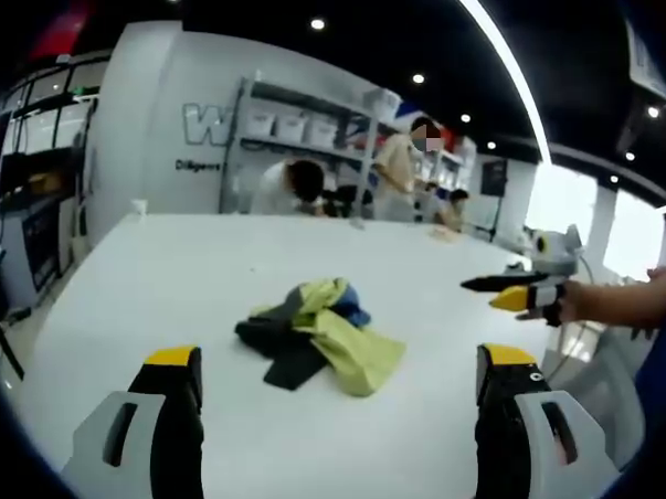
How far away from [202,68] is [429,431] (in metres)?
3.121

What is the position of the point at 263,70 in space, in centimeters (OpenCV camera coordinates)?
(-86.2, -215.4, 212.9)

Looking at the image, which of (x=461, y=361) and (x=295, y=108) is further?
(x=295, y=108)

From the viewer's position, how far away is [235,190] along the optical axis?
193.3 cm

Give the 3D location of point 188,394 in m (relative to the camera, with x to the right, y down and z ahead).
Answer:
(-0.058, 0.058, 0.067)

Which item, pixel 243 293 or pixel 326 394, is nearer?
pixel 326 394

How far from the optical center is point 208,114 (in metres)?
2.037

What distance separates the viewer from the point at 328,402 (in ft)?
0.797

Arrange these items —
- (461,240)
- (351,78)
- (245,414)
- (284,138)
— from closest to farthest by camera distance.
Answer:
(245,414)
(461,240)
(284,138)
(351,78)

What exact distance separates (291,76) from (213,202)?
72.40 inches

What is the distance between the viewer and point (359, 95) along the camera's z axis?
2952 mm

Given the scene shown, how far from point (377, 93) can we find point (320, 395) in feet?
10.942

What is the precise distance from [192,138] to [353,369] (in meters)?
2.736

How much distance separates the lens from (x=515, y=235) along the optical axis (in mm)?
2873

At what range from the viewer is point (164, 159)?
191.2 cm

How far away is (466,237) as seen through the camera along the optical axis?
1.841m

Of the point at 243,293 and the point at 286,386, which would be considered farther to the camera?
the point at 243,293

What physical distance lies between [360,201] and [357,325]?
97.88 inches

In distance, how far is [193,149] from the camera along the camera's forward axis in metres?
2.104

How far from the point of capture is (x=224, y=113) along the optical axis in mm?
2145

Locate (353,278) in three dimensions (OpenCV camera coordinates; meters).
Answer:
(0.056, 0.078, 0.622)

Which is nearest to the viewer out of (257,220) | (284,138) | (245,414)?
(245,414)

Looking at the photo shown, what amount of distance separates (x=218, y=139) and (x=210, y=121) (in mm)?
241
